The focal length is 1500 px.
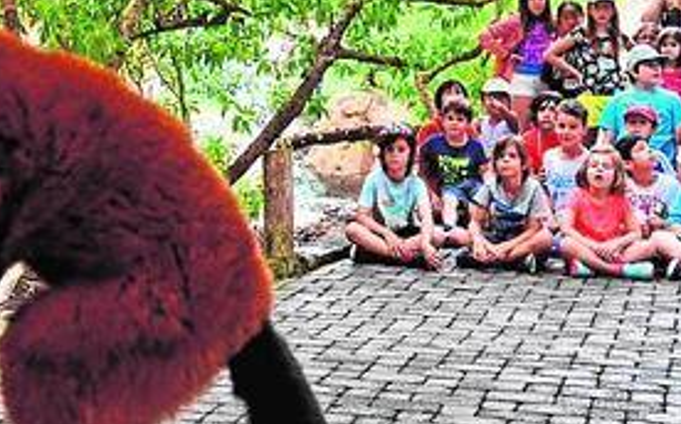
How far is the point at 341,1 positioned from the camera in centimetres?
865

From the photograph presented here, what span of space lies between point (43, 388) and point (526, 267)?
28.5 ft

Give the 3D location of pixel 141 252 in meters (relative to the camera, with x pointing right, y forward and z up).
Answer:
(-0.21, 1.56, -0.04)

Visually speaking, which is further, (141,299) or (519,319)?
(519,319)

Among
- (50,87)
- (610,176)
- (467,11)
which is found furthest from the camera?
(467,11)

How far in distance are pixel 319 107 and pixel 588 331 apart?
12.0ft

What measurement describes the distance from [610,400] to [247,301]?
5.08 metres

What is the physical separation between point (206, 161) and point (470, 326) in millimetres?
6688

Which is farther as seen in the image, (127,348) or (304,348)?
(304,348)

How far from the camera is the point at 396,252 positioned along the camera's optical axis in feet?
33.5

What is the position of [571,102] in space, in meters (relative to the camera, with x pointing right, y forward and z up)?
(1.49, 9.84, 0.71)

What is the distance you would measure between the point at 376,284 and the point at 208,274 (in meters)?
7.96

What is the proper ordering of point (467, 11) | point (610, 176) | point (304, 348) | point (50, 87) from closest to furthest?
point (50, 87)
point (304, 348)
point (610, 176)
point (467, 11)

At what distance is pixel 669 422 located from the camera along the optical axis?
6.17 m

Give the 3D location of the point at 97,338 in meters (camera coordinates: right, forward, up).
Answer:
(-0.25, 1.53, -0.13)

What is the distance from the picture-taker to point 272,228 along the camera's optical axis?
382 inches

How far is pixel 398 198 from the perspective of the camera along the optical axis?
10.4 meters

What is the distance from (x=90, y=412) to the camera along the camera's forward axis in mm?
1555

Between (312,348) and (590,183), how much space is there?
9.49 feet

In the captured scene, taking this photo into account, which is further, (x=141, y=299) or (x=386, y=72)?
(x=386, y=72)

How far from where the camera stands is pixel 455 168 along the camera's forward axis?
406 inches

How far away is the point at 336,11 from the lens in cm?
909

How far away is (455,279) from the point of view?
9775mm
